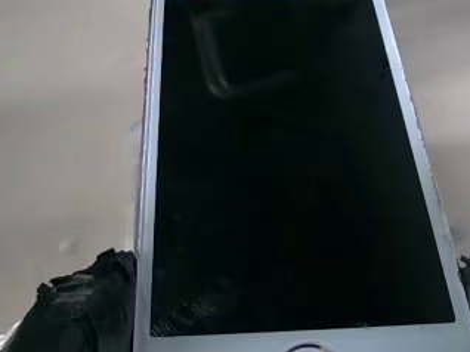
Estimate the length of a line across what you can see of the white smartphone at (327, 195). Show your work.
Physical span ≈ 5.5 cm
Endpoints: (139, 204), (436, 191)
Apparent span = √((436 - 139)² + (204 - 191)²) = 297 px
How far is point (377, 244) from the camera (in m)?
0.10
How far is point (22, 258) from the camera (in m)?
0.17
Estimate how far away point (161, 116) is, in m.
0.12
